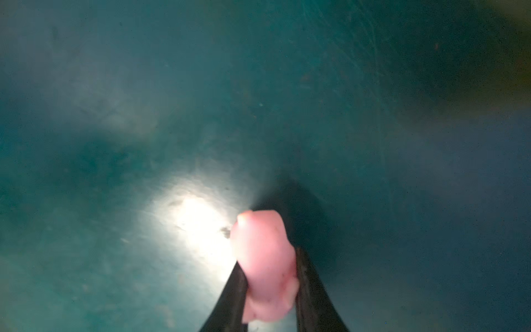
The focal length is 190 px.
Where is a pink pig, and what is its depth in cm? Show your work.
Pixel: (262, 248)
Edge pixels: (242, 268), (295, 260)
Size in the image = √((295 - 242)² + (268 - 260)²) = 54 px
Real size ≈ 2.4 cm
Depth = focal length · real size / size in the image = 190 · 2.4 / 54 = 8.4 cm
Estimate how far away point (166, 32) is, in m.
0.114
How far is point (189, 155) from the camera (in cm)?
11.2
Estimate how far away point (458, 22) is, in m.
0.097
